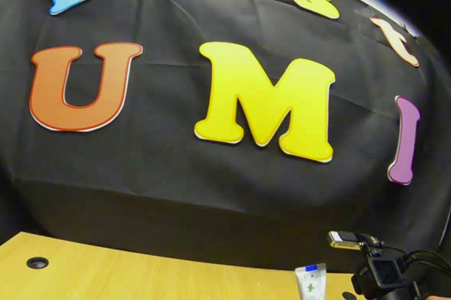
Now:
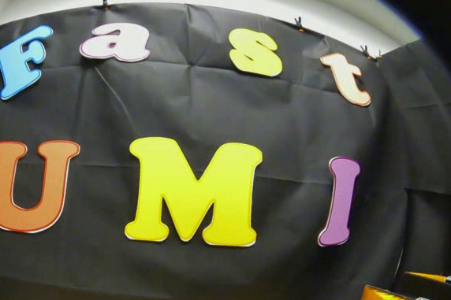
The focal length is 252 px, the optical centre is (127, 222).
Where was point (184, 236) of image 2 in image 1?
[260, 141]
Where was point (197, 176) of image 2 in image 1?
[273, 82]
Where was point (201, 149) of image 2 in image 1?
[274, 59]
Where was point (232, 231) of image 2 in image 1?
[310, 143]
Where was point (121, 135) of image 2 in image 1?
[189, 38]
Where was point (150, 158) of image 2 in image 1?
[222, 60]
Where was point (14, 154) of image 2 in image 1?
[67, 57]
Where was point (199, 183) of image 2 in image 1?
[275, 89]
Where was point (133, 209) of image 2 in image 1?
[204, 107]
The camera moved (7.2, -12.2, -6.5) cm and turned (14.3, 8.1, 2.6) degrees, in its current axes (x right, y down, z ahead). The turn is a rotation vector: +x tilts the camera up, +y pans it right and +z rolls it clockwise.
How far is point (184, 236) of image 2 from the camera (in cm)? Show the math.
In image 1: (260, 141)
Lens distortion: too large to triangulate
Depth by eye ≈ 62.7 cm
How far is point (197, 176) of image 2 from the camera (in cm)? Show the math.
In image 1: (273, 82)
Lens distortion: too large to triangulate
Depth by eye ≈ 61.7 cm
